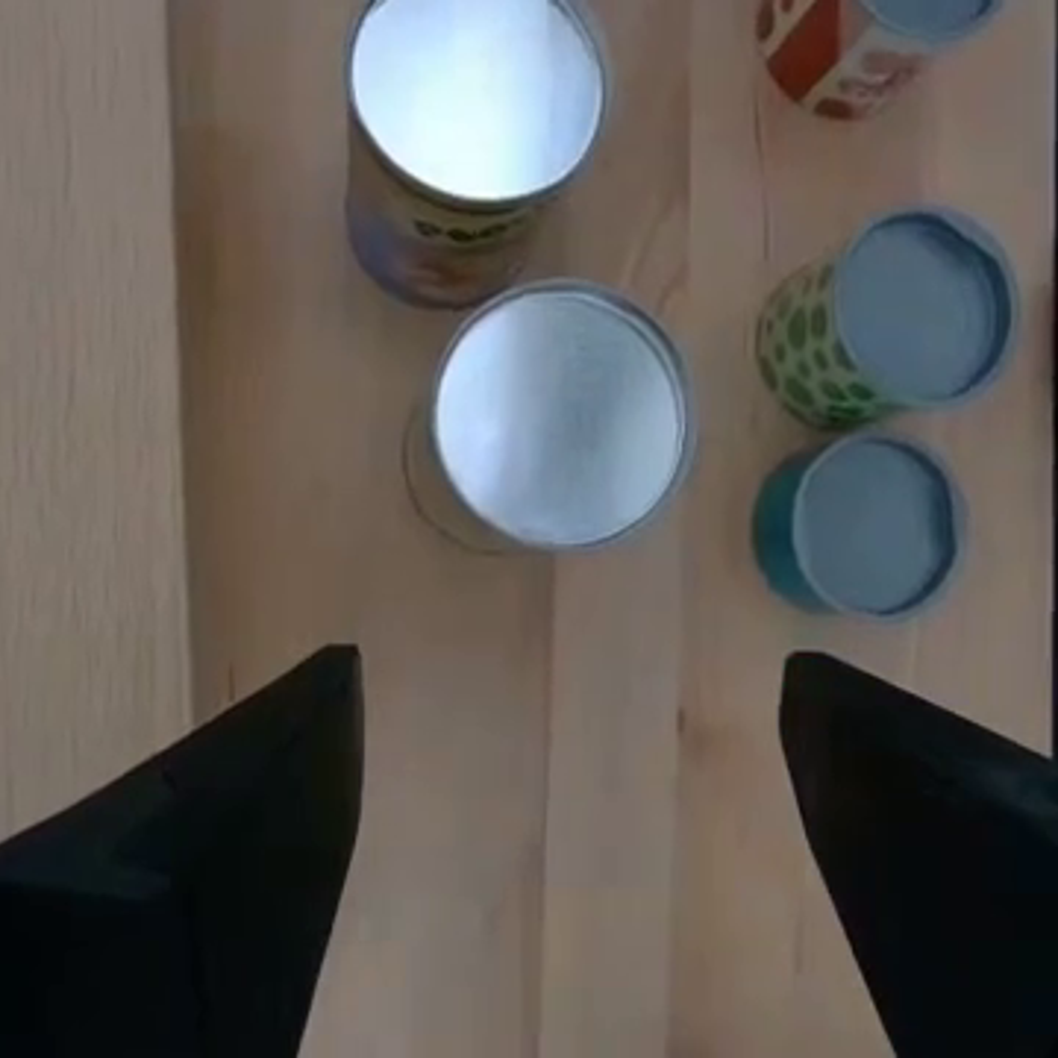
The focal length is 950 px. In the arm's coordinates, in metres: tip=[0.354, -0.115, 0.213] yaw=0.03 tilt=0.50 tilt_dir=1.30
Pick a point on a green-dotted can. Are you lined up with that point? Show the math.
Green-dotted can: pixel (889, 321)
Spot straight below the gripper: (439, 672)
Gap right in the picture ≈ 0.136 m
Gap up in the picture ≈ 0.109 m
Picture right, in the arm's axes = (cos(yaw), sin(yaw)) = (cos(0.03), sin(0.03)) = (1.000, 0.030)
Picture up, in the arm's axes = (-sin(yaw), cos(yaw)) = (-0.030, 1.000)
Move = gap right × picture right + gap up × picture up = 0.136 × (1.000, 0.030) + 0.109 × (-0.030, 1.000) = (0.133, 0.113) m
Target = tip + move = (0.354, -0.115) + (0.133, 0.113) = (0.487, -0.002) m
Distance to move = √(0.133² + 0.113²) = 0.175 m
Lined up (within 0.02 m)? 0.175 ≥ 0.02, so no
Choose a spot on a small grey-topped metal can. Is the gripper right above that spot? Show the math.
Small grey-topped metal can: pixel (548, 445)
Spot straight below the gripper: (439, 672)
Gap right in the picture ≈ 0.019 m
Gap up in the picture ≈ 0.056 m
Picture right, in the arm's axes = (cos(yaw), sin(yaw)) = (cos(0.03), sin(0.03)) = (1.000, 0.030)
Picture up, in the arm's axes = (-sin(yaw), cos(yaw)) = (-0.030, 1.000)
Move = gap right × picture right + gap up × picture up = 0.019 × (1.000, 0.030) + 0.056 × (-0.030, 1.000) = (0.017, 0.057) m
Target = tip + move = (0.354, -0.115) + (0.017, 0.057) = (0.371, -0.058) m
Distance to move = √(0.017² + 0.057²) = 0.059 m
Lined up (within 0.02 m)? 0.059 ≥ 0.02, so no
